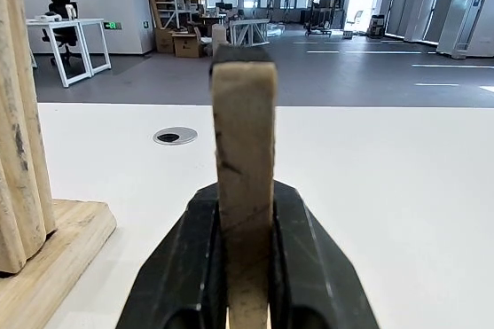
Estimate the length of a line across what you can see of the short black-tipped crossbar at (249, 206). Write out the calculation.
Physical span ≈ 1.3 cm
Opposite edges: (219, 206), (272, 207)
Apparent span = √((272 - 219)² + (207 - 206)²) = 53 px
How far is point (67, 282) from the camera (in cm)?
15.8
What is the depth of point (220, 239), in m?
0.067
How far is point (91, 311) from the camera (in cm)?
14.9
